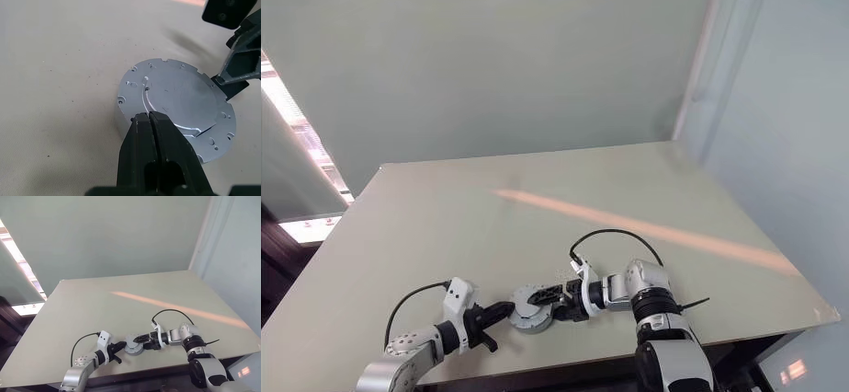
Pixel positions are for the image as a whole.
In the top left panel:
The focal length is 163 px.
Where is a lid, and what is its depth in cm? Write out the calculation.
Location: (179, 98)
Edges: (123, 75), (234, 135)
Apparent span = sqrt((234 - 123)^2 + (135 - 75)^2) = 126 px
Physical span: about 9.7 cm
Distance = focal length * physical span / apparent span = 163 * 9.7 / 126 = 12.5 cm
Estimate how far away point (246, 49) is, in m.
0.123
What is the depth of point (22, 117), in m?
0.122
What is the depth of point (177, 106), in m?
0.129
